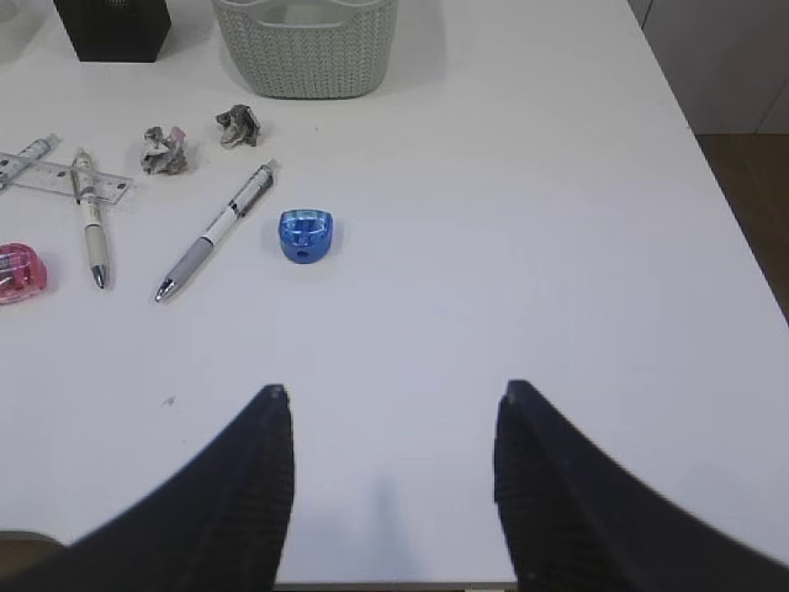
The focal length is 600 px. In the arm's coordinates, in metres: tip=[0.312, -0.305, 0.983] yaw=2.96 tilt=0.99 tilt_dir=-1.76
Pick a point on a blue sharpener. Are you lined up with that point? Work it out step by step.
Blue sharpener: pixel (306, 236)
Spot straight below the gripper: (379, 556)
Error right in the image ≈ -0.049 m
Error up in the image ≈ 0.201 m
Image right, in the arm's axes = (cos(yaw), sin(yaw)) = (cos(2.96), sin(2.96)) = (-0.984, 0.181)
Image up, in the arm's axes = (-sin(yaw), cos(yaw)) = (-0.181, -0.984)
Move = error right × image right + error up × image up = -0.049 × (-0.984, 0.181) + 0.201 × (-0.181, -0.984) = (0.012, -0.207) m
Target = tip + move = (0.312, -0.305) + (0.012, -0.207) = (0.324, -0.512) m
Distance to move = √(0.012² + (-0.207)²) = 0.207 m
Lined up (within 0.02 m)? 0.207 ≥ 0.02, so no
